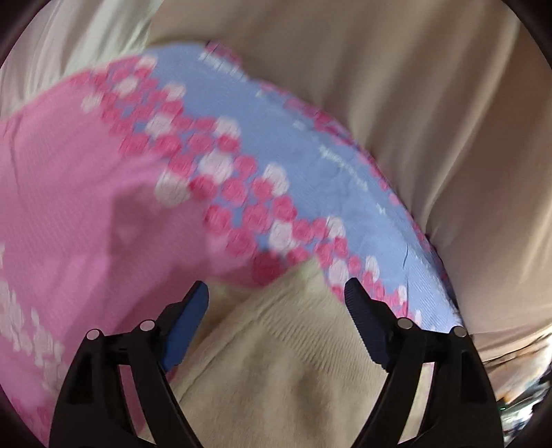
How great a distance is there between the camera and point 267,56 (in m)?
0.342

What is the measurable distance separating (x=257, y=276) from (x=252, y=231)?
1.68 inches

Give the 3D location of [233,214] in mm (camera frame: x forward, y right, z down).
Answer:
(195, -39, -10)

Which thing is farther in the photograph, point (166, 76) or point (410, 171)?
point (410, 171)

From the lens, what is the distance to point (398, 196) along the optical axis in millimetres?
480

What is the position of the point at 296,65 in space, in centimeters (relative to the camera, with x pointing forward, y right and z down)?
(34.5, 4.3, -32.7)

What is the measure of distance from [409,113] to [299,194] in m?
0.314

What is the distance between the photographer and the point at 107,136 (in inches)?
5.98

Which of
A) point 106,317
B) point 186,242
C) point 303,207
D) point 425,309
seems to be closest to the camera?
point 106,317

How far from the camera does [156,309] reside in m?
0.131

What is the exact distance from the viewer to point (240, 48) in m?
0.331

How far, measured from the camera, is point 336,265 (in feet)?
0.786

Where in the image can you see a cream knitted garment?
[293, 344]

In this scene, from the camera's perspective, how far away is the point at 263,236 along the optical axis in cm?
20.3

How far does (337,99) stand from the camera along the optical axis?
1.243 ft

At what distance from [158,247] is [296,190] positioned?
16.7 cm

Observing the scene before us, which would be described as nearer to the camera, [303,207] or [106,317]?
[106,317]

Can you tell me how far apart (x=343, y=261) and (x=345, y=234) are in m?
0.038
